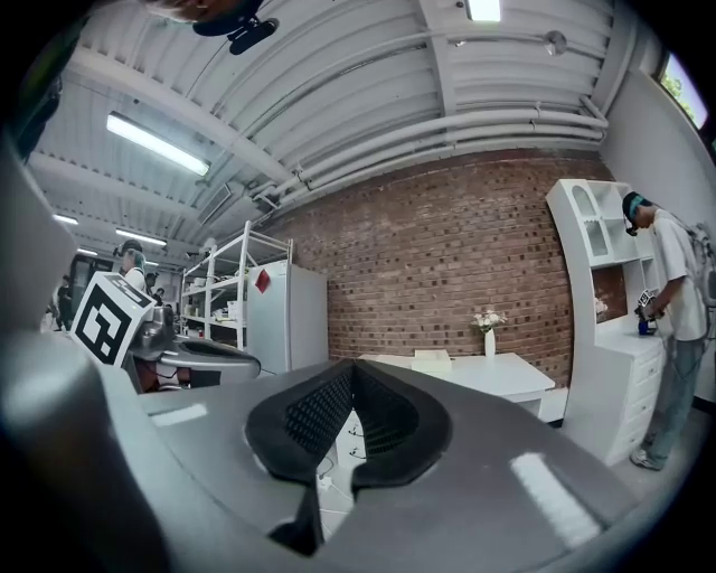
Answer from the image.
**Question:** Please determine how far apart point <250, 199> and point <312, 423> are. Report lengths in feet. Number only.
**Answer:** 8.3

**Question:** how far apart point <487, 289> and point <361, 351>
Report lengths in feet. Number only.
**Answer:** 3.8

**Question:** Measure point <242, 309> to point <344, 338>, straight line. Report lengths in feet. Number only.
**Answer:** 3.1

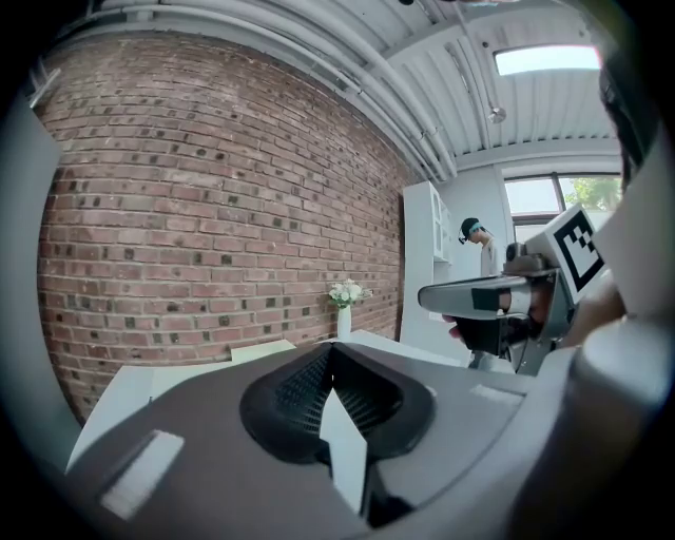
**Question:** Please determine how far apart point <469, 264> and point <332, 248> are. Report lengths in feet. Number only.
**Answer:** 6.5

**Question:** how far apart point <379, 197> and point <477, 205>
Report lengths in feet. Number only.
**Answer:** 6.3

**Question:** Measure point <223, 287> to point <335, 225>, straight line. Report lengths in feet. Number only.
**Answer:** 2.1

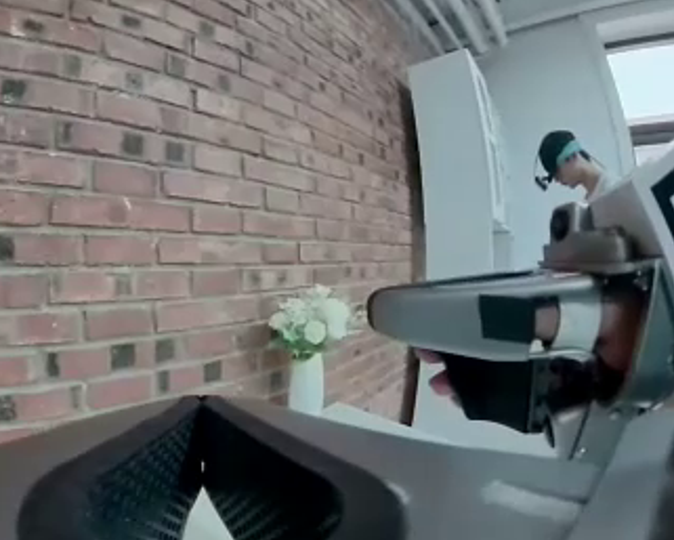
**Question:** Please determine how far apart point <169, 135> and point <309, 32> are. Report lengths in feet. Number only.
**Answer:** 2.0

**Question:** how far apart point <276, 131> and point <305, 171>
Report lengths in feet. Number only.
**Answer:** 0.4

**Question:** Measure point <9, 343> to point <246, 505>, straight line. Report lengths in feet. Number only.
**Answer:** 1.4

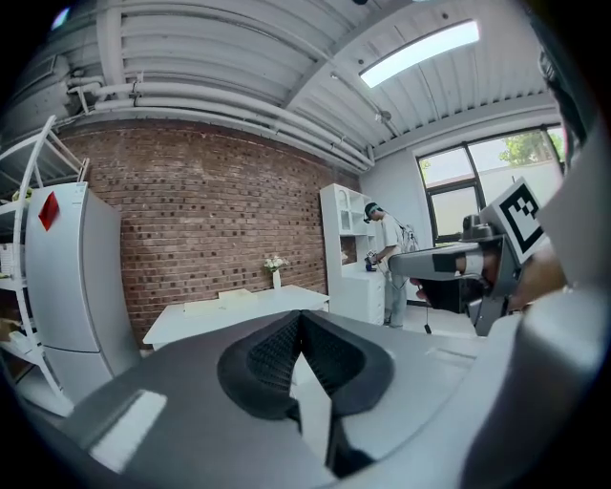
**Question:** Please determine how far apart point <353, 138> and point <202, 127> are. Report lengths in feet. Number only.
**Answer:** 7.4

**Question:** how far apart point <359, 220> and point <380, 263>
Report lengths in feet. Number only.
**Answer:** 2.4

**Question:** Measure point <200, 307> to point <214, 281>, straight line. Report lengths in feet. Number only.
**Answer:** 0.8

